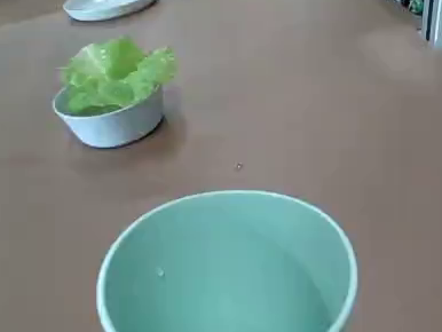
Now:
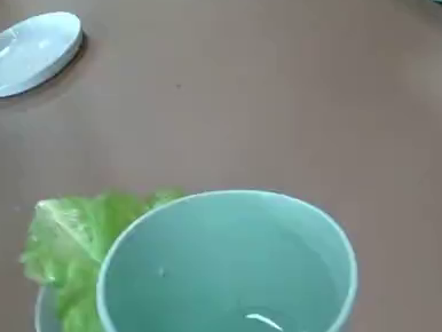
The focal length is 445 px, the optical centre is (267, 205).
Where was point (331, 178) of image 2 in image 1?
[278, 80]
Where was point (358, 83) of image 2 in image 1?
[326, 40]
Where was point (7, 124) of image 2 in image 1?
[82, 34]
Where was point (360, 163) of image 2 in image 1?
[301, 76]
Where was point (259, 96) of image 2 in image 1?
[256, 39]
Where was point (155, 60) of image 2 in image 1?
[197, 14]
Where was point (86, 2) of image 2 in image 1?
out of view
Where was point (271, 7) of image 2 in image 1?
out of view
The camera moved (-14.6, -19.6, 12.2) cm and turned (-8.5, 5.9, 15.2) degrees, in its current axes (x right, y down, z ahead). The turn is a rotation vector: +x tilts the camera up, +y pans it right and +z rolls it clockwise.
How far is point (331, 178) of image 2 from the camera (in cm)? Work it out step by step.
In image 1: (278, 80)
Lens distortion: small
Without the rotation = (278, 80) rotated by (8.5, -5.9, -15.2) degrees = (188, 13)
Parallax in y = 13 − 178 = -165 px
Pixels from centre = 13 − 205 = -192 px
Depth = (focal length × move down − pixels from centre × move ahead) ÷ parallax = (445 × (-19.6) − (-192) × 12.2) ÷ (-165) = (-8722 − (-2342.4)) ÷ (-165) = -6379.6 ÷ (-165) = 38.7 cm
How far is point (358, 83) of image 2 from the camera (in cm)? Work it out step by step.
In image 1: (326, 40)
Lens distortion: small
Without the rotation = (326, 40) rotated by (8.5, -5.9, -15.2) degrees = (225, -43)
Parallax in x = 225 − 358 = -133 px
Pixels from centre = 225 − 267 = -42 px
Depth = (focal length × move right − pixels from centre × move ahead) ÷ parallax = (445 × (-14.6) − (-42) × 12.2) ÷ (-133) = (-6497 − (-512.4)) ÷ (-133) = -5984.6 ÷ (-133) = 45.0 cm
